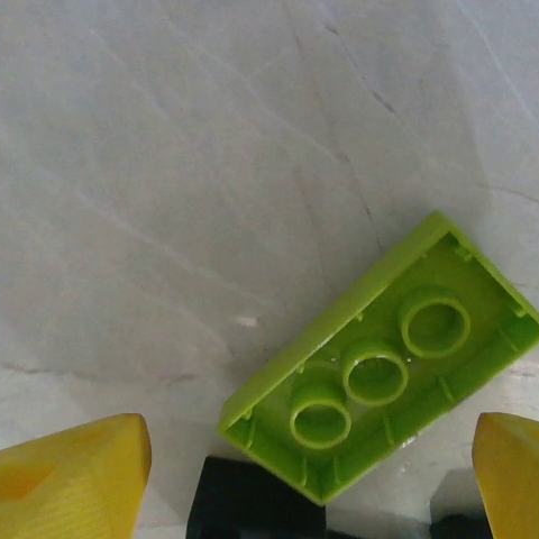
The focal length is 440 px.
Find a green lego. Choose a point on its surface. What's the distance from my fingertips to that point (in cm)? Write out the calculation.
Where the fingertips would meet: at (310, 437), depth ≈ 9.3 cm
Green lego: at (431, 322), depth ≈ 8.9 cm
Ahead = object depth − fingertip depth = 8.9 − 9.3 = -0.4 cm
Right of the fingertips ≈ 2.4 cm
Down from the fingertips ≈ -2.5 cm
Total distance = √(ahead² + right² + down²) = √((-0.4)² + 2.4² + (-2.5)²) = 3.5 cm
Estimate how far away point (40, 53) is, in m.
0.078
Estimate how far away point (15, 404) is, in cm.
10.8
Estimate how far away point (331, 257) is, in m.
0.092
